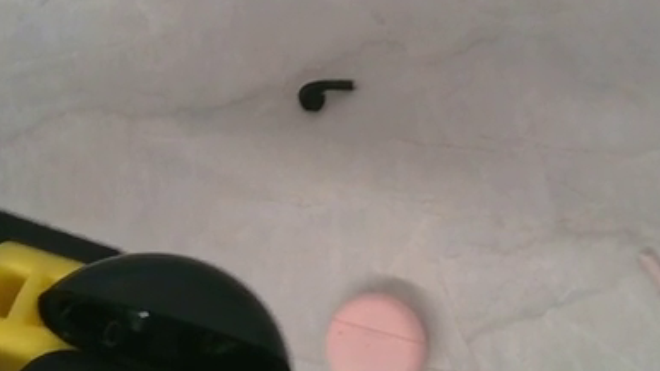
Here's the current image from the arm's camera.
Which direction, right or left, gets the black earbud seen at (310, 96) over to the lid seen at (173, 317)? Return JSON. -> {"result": "left"}
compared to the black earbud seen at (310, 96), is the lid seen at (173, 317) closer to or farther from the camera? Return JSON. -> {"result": "closer"}
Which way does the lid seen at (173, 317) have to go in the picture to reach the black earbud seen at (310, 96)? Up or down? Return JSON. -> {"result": "up"}
